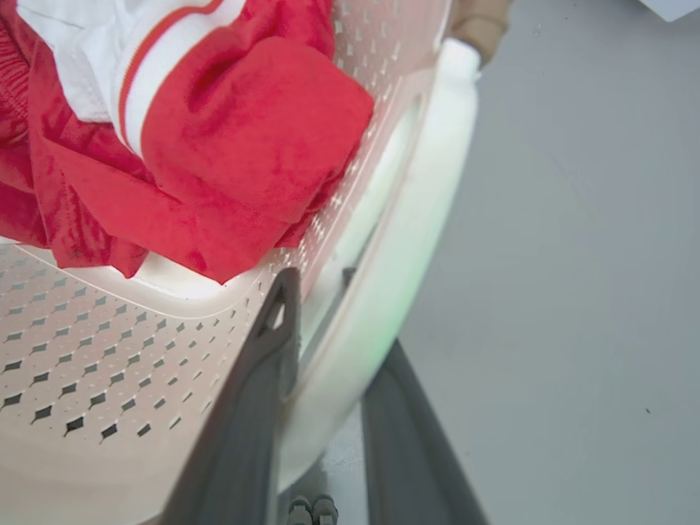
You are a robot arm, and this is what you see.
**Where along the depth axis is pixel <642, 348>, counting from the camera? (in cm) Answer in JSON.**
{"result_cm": 41.3}

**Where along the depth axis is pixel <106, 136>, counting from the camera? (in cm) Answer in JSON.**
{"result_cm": 17.7}

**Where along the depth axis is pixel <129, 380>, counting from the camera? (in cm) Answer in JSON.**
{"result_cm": 18.7}

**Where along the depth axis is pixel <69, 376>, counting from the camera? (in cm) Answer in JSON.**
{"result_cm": 17.7}

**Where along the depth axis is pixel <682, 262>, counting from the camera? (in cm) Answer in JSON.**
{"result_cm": 41.3}

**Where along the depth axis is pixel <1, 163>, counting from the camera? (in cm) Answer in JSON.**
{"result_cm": 17.9}

